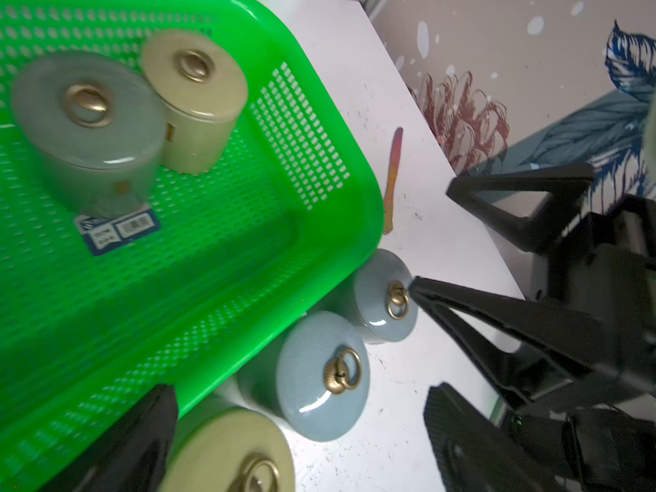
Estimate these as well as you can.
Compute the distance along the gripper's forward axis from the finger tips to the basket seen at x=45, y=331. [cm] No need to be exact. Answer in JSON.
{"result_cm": 8}
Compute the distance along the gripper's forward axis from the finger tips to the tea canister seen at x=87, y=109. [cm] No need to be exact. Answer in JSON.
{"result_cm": 12}
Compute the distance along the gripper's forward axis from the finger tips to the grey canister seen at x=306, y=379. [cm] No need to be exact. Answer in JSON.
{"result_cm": 6}
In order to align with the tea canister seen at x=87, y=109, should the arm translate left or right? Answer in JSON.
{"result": "left"}
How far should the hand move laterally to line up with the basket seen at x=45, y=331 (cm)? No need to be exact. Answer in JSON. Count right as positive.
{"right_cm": -18}
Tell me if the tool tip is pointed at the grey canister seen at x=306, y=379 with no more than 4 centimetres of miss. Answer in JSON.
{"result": false}
